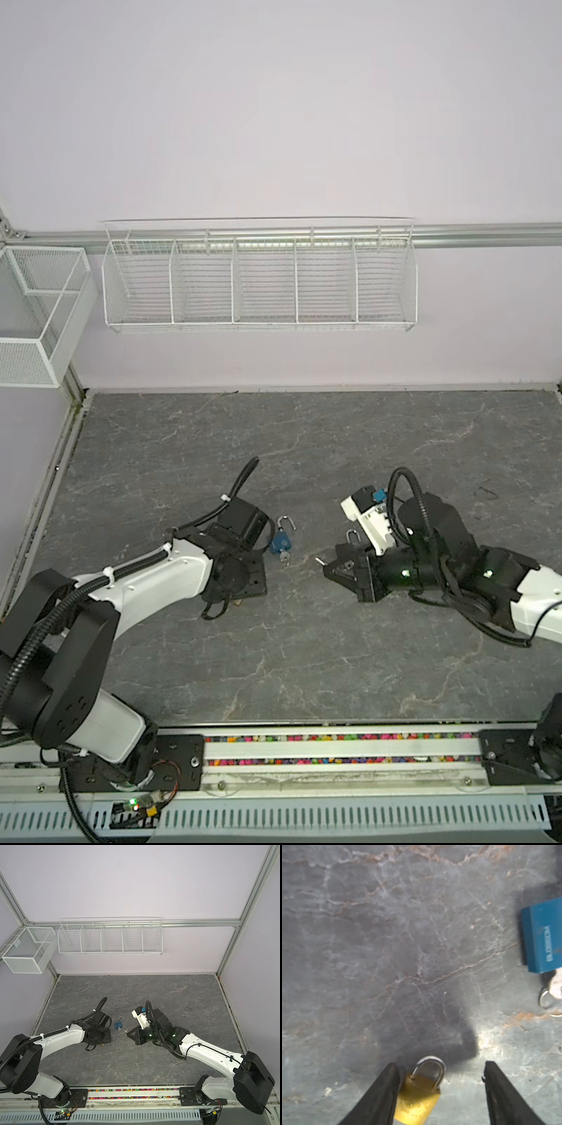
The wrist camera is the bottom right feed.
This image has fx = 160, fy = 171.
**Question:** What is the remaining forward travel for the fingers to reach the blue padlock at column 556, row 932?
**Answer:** Around 2.4 cm

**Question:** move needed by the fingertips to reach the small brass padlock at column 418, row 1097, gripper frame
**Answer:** 1.1 cm to the left, 0.9 cm down, 0.7 cm back

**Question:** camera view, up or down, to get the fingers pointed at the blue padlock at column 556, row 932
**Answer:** Up

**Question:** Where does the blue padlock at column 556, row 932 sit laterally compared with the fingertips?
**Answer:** 6.3 cm to the right

